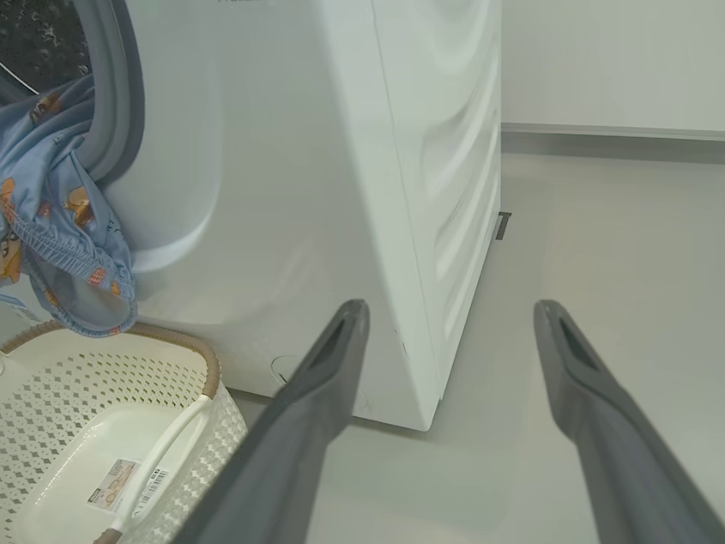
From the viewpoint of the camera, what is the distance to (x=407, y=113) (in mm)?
275

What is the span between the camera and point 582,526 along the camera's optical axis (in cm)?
34.4

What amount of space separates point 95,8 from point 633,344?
1.819 ft

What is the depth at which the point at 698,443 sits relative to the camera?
1.201ft

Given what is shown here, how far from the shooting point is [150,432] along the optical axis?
523 mm

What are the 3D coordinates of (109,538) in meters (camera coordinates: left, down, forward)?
(0.165, 0.175, 0.300)

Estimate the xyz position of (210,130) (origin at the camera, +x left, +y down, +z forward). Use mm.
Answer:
(83, -79, 252)

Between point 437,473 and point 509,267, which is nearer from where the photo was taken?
point 437,473

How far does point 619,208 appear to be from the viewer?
25.32 inches

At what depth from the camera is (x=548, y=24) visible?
642 mm

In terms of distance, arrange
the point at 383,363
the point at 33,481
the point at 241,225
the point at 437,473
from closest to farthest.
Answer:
the point at 241,225 → the point at 383,363 → the point at 437,473 → the point at 33,481

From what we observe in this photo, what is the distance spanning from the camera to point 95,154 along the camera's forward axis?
0.324 metres

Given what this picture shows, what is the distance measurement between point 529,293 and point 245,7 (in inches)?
18.86

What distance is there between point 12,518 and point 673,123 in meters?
1.040

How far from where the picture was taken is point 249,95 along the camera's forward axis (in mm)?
216

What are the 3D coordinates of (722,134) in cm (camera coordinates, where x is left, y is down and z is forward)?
(-61.7, -23.9, 63.5)

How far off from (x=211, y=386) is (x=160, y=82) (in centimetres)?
23.5

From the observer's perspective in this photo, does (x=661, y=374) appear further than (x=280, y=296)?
Yes

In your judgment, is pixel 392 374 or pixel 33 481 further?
pixel 33 481

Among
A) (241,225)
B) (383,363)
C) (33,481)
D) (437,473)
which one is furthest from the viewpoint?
(33,481)

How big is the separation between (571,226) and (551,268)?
0.351 ft

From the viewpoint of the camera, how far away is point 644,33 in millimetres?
591

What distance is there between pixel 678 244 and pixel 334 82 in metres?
0.598
